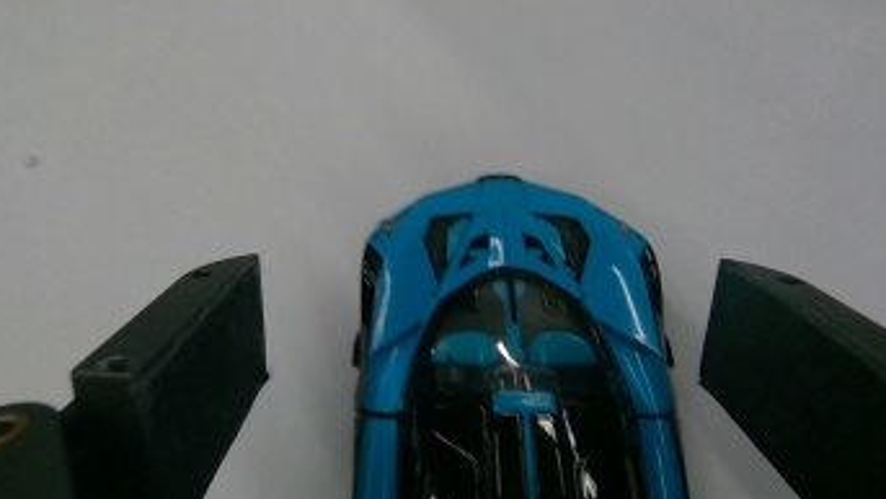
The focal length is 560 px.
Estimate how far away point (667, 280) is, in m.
0.148
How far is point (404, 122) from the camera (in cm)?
17.3
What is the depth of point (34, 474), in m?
0.052
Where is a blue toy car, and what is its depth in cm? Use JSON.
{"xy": [517, 443], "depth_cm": 10.0}
